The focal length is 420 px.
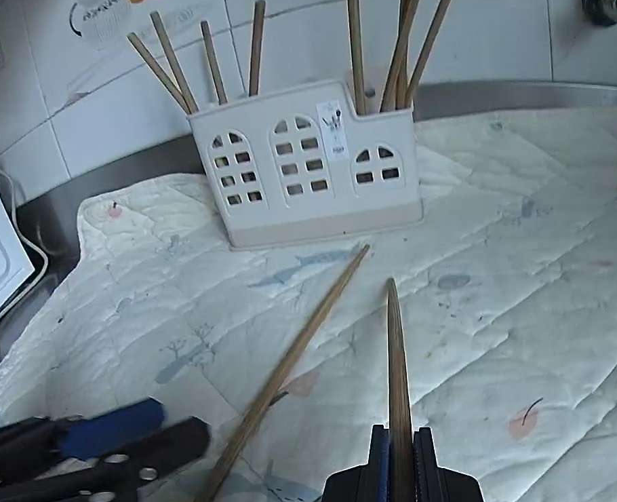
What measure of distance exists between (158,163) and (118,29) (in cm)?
19.7

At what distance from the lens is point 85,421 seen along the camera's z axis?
6.78 inches

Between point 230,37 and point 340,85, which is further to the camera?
point 230,37

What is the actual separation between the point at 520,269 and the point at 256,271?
0.219 metres

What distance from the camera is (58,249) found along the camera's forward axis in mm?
651

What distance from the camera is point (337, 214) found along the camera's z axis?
0.375 metres

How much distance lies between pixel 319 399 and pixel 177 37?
44.4 centimetres

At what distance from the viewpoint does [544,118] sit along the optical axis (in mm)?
350

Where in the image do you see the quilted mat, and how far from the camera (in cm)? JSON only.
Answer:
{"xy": [600, 348], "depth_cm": 18.8}

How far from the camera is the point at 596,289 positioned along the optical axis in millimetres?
231

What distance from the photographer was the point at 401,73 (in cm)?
31.0

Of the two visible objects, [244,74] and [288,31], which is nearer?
[288,31]

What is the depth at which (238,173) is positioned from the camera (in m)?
0.375

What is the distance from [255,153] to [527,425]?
0.977ft

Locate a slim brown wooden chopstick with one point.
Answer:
[396, 389]

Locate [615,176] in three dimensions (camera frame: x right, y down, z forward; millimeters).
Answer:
(309, -95, 345)

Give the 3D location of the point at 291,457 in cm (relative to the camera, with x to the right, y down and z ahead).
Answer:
(-1.1, 10.0, 18.8)

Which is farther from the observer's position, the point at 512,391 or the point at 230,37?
the point at 230,37

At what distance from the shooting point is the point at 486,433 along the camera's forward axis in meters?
0.167
